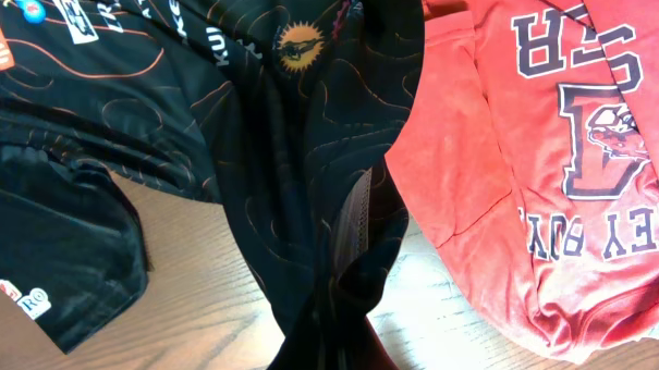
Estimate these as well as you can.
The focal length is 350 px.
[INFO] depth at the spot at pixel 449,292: 335 mm
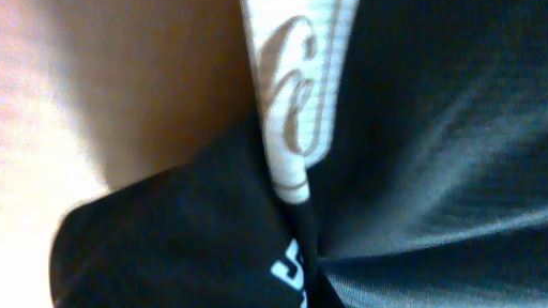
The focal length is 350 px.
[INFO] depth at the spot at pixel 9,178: 79 mm
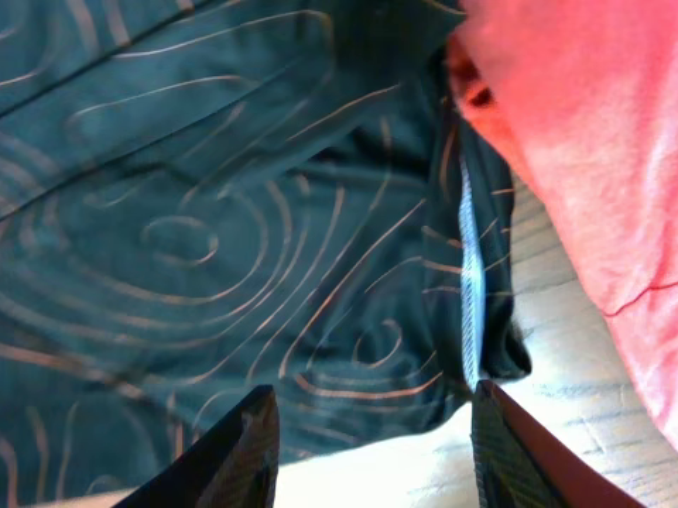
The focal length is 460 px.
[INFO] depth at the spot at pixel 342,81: 163 mm
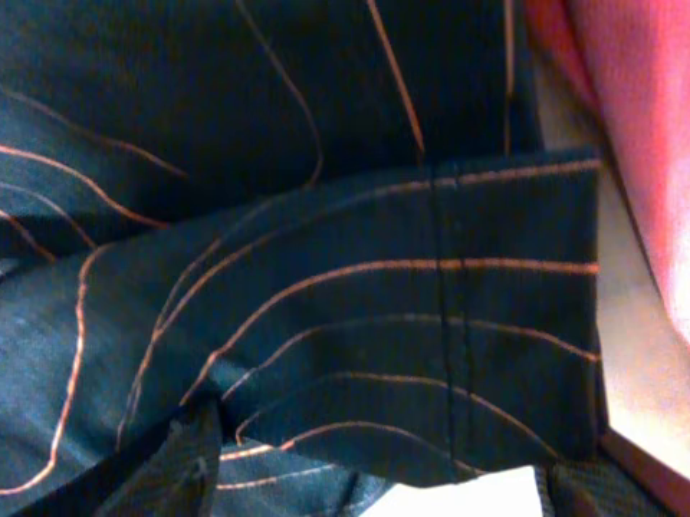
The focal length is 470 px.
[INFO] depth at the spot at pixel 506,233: 67 mm
